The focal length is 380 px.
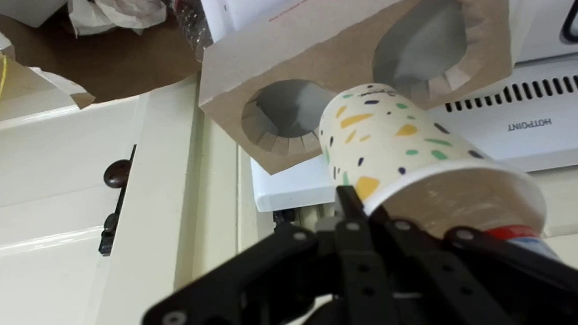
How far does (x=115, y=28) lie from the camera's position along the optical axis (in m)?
0.574

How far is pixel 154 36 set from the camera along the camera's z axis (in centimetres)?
58.9

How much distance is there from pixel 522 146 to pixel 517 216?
0.295 meters

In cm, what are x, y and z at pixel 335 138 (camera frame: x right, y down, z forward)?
(2.5, -1.3, 19.9)

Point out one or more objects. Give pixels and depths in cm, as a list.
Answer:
- white door (31, 191): 72.6 cm

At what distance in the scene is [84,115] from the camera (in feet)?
2.772

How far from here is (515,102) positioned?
420 millimetres

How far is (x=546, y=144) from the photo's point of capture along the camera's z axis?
1.327 feet

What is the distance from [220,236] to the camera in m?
0.464

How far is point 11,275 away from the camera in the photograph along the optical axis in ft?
2.003

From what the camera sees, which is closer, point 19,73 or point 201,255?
point 201,255

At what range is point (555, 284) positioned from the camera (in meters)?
0.097

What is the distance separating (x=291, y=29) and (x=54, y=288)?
0.559m

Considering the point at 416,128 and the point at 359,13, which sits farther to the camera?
the point at 359,13

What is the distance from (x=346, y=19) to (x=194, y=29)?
1.091 ft

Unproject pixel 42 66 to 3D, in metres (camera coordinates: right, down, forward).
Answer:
(-0.288, -0.112, 0.440)

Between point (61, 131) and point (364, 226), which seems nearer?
point (364, 226)

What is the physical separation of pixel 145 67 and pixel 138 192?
0.194 metres
